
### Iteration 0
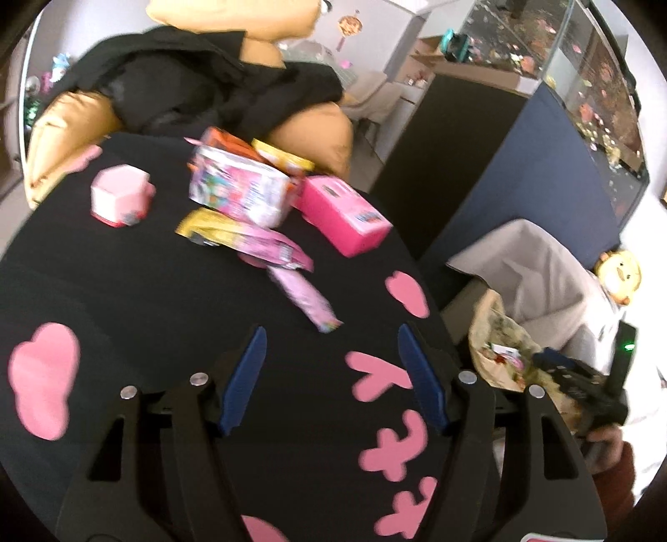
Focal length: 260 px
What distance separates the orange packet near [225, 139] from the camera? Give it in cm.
26.1 cm

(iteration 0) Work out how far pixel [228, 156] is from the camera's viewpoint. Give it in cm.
22.8 cm

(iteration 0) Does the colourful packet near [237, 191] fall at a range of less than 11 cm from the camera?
No


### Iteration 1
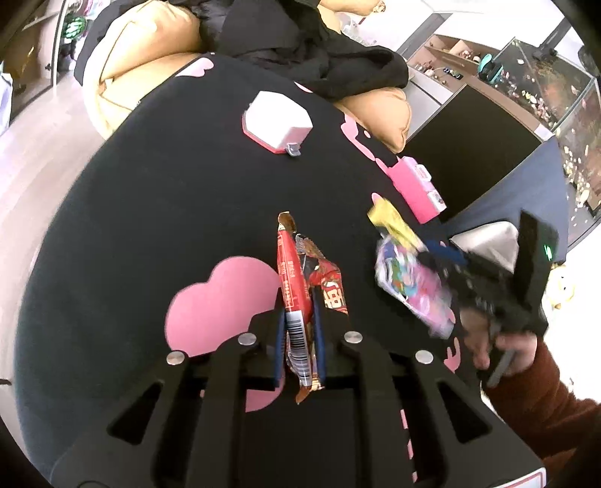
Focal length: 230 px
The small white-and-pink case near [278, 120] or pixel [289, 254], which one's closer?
Pixel [289, 254]

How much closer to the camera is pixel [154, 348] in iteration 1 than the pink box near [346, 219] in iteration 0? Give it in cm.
21.7 cm

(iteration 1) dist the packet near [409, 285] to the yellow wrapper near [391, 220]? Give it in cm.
8.5 cm


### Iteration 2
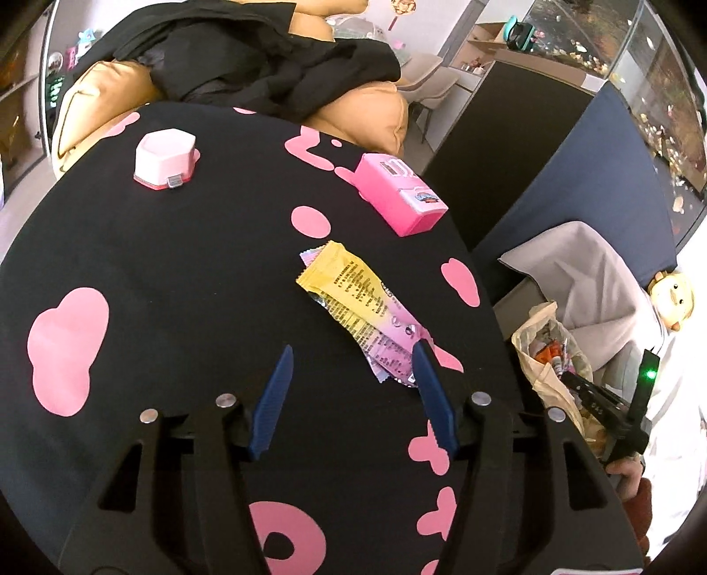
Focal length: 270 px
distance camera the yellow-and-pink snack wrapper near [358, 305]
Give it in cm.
18.9 cm

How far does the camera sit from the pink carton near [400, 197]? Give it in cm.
29.8 cm

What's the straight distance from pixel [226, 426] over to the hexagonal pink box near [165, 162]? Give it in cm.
23.1 cm

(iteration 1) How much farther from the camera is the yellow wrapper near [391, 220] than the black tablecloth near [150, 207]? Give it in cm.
13.7 cm

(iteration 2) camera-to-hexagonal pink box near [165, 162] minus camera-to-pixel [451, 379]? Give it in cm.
9.6 cm

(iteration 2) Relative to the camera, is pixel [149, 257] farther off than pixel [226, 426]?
Yes

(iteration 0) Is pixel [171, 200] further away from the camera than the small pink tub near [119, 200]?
Yes

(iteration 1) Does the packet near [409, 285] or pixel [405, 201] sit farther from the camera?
Pixel [405, 201]

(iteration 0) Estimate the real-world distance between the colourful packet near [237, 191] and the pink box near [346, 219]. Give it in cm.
12.9 cm

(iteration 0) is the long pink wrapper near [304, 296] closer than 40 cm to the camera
Yes

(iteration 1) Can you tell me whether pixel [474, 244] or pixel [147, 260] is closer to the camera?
Pixel [147, 260]

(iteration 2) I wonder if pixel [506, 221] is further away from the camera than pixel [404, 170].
Yes

